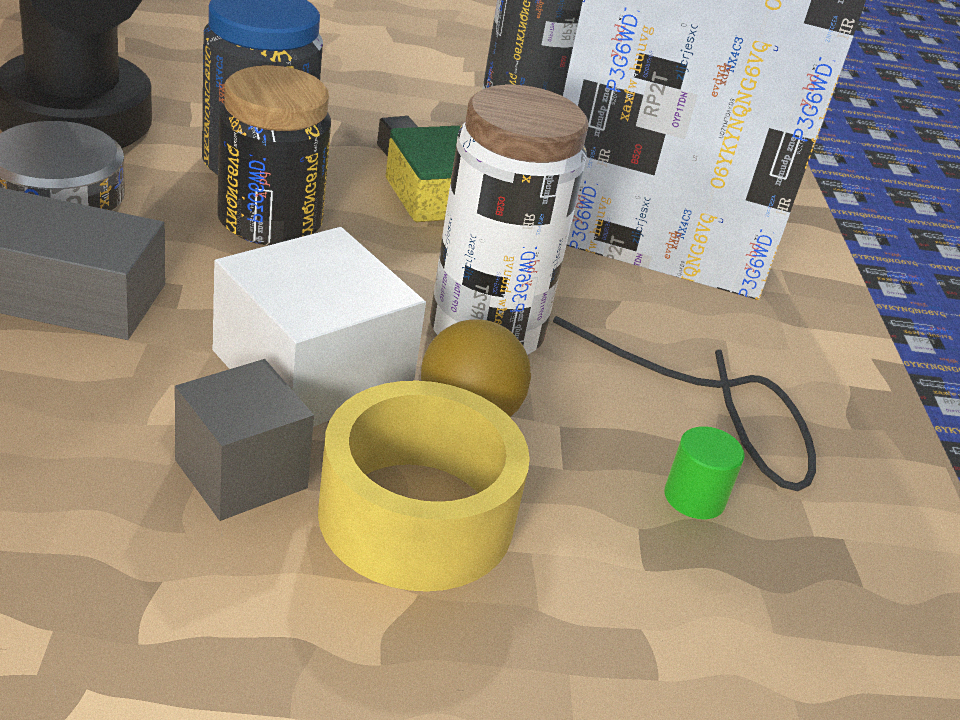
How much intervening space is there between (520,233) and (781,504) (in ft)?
0.674

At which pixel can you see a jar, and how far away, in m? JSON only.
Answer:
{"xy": [509, 210], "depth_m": 0.640}

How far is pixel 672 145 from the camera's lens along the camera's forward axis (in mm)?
765

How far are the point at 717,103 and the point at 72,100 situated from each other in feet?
1.426

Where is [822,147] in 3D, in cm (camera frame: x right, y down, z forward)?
(77.0, -47.8, 266.4)

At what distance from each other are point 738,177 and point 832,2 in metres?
0.124

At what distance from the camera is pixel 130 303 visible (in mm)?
662

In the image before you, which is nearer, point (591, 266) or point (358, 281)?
point (358, 281)

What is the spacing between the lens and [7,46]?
941 mm

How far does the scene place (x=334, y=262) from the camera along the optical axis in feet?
2.146

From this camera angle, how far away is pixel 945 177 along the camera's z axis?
103.84 inches

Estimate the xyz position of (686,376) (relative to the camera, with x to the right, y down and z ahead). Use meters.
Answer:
(0.125, 0.010, 0.720)

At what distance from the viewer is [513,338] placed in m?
0.637

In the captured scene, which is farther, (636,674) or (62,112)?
(62,112)

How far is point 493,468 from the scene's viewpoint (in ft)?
1.955

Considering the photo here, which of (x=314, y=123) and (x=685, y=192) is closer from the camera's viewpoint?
(x=314, y=123)

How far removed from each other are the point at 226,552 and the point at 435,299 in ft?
0.709

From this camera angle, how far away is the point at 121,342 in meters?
0.671
